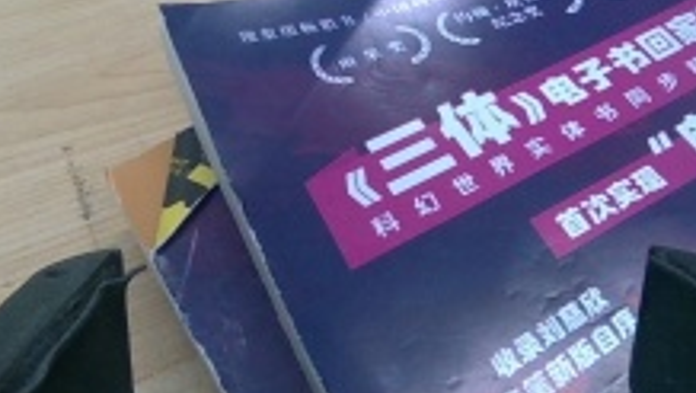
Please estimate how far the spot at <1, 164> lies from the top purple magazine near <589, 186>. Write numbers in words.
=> One hundred fifty-seven millimetres
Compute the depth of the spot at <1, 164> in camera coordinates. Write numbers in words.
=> One hundred ninety-five millimetres
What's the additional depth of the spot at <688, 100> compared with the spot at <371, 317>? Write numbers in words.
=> Thirty-five millimetres
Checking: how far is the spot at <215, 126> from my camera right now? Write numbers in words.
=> One hundred fifty millimetres
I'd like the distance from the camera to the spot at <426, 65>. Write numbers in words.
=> One hundred sixty-eight millimetres
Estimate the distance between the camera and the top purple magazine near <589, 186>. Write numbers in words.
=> One hundred forty-six millimetres
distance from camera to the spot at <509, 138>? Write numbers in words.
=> One hundred fifty-three millimetres
